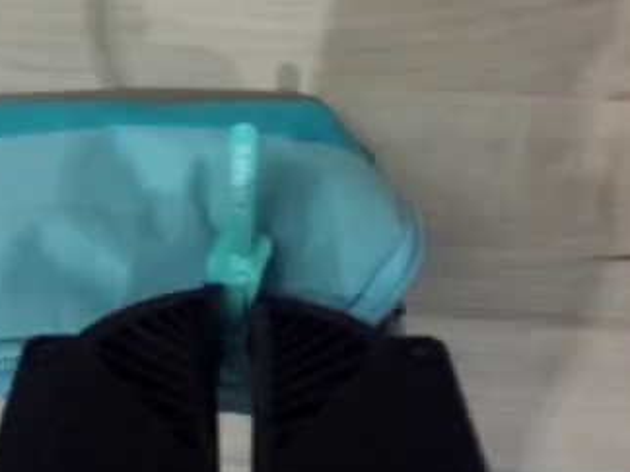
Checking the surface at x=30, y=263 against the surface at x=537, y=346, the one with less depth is the surface at x=30, y=263.
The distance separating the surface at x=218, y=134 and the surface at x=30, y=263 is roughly three inches.
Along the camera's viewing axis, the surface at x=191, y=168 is nine inches out.
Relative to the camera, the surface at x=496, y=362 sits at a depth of twelve inches.
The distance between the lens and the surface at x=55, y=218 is eight inches.
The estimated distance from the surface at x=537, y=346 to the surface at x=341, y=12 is six inches.
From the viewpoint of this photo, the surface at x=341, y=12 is nine inches away.
